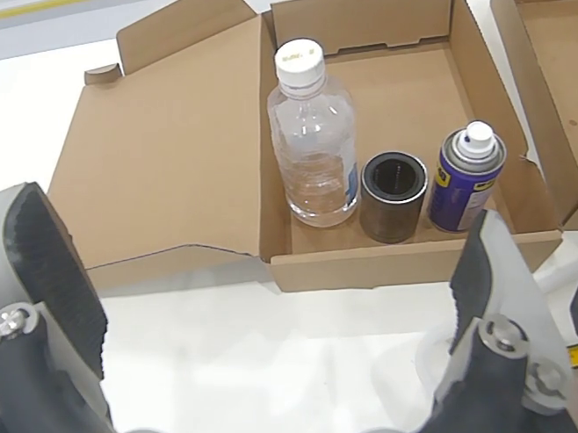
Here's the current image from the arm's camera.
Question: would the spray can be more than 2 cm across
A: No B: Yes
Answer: B

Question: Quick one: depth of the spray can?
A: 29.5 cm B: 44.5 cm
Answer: A

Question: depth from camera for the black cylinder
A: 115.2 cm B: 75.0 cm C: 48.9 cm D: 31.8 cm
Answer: D

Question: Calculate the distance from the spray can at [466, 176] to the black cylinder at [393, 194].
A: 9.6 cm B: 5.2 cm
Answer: B

